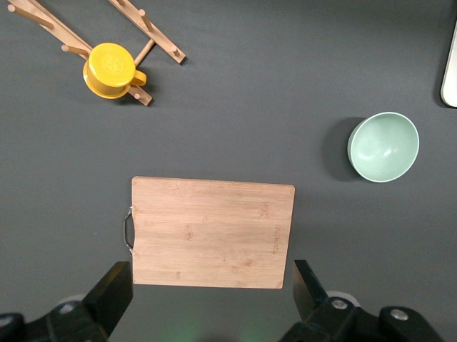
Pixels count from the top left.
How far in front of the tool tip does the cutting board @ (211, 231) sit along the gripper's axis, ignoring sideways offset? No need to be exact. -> Looking down the gripper's axis, the fingertips are behind the cutting board @ (211, 231) by 0.41 metres.
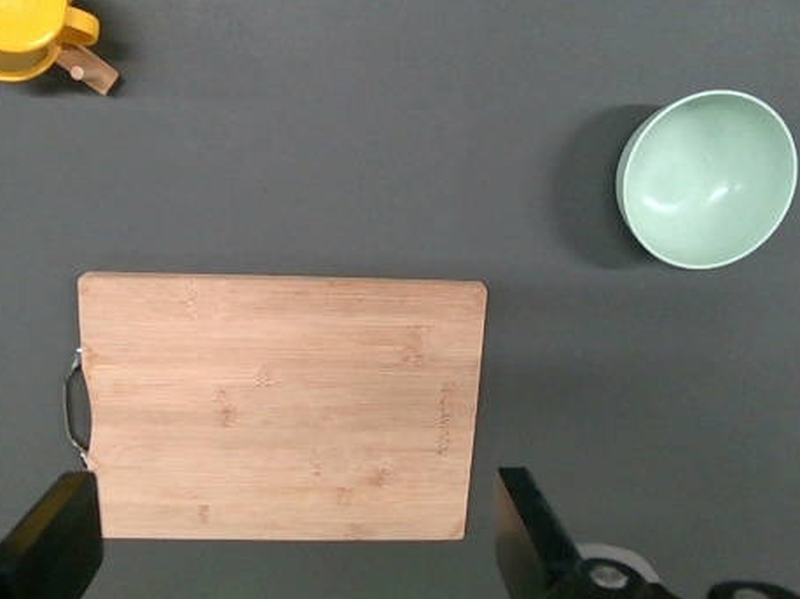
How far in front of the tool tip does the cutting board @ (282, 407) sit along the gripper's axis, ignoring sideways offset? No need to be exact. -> Looking down the gripper's axis, the fingertips are behind the cutting board @ (282, 407) by 0.40 metres.
